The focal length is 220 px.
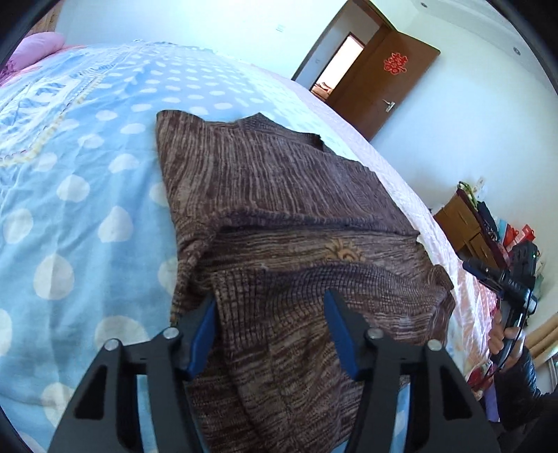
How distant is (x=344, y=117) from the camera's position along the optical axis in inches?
90.93

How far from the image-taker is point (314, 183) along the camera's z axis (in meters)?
0.245

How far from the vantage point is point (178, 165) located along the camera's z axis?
0.511 ft

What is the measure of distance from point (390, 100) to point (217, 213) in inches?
102.45

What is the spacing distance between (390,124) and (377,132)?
0.659 feet

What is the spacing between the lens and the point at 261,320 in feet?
0.390

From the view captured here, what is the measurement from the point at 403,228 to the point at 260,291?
12.39 inches

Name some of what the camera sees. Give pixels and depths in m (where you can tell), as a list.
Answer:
- brown knit sweater (279, 223): 0.173 m
- blue polka-dot cover (69, 174)
- wooden door (379, 87): 1.809 m
- cluttered cabinet (466, 223)

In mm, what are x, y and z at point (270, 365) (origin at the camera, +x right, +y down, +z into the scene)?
(-1, 72, 105)

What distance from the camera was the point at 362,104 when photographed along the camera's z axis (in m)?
2.056

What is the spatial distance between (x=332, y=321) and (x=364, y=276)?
3.63 inches

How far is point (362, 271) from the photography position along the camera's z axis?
17.0 cm

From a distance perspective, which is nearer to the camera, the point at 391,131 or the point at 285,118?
the point at 285,118

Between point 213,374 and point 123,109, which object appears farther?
point 123,109

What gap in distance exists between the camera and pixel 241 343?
0.105m

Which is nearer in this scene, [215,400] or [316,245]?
[215,400]

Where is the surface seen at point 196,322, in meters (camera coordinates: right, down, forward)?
(-0.033, 0.036, 0.082)

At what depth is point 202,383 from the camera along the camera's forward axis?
0.270ft
